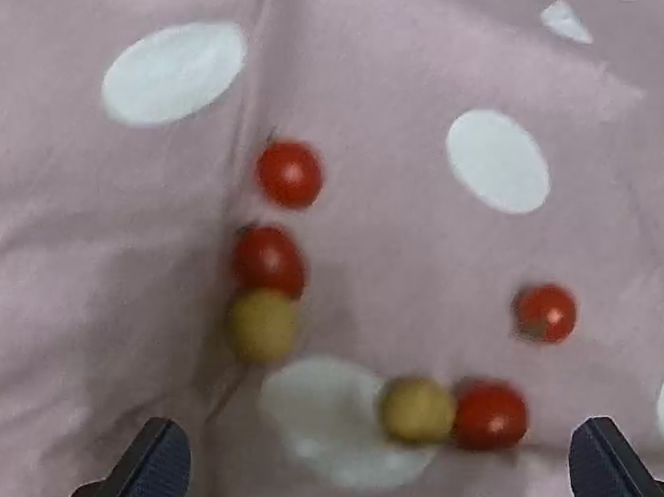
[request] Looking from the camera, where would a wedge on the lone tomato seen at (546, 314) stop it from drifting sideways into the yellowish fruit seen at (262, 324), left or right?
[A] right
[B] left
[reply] [B]
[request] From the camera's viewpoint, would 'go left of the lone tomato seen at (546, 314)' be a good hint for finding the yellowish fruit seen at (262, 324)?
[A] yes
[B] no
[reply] [A]
